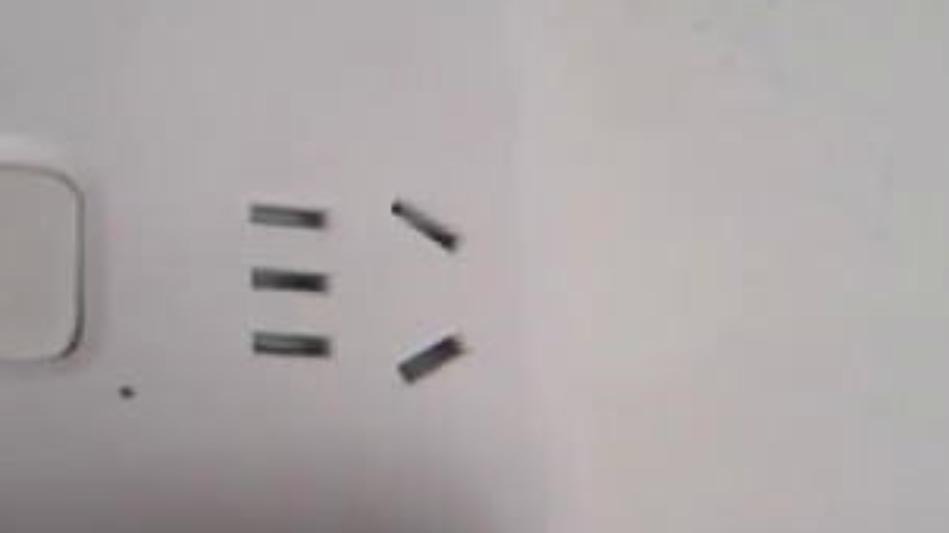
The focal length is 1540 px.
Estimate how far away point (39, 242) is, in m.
0.13
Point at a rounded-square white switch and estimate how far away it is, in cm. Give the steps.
Position in the image: (17, 221)
Edge pixels: (17, 167), (17, 358)
Size in pixels = 358 - 167 = 191 px
Real size ≈ 1.6 cm
Depth = focal length × real size / size in pixels = 1540 × 1.6 / 191 = 12.9 cm
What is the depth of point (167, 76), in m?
0.13
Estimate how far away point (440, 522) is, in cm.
13.2
